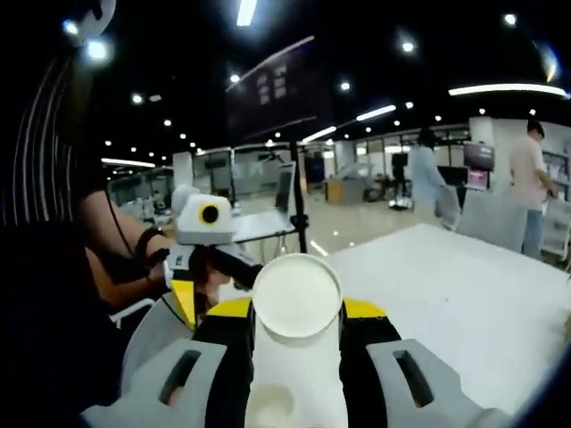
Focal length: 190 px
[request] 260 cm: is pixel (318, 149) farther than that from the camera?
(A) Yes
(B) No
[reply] A
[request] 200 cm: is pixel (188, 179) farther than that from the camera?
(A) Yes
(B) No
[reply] A
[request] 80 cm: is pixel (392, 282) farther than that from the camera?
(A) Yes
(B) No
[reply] B
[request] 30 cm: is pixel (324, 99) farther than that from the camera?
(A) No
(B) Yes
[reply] B
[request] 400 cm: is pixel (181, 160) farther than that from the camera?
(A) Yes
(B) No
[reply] A
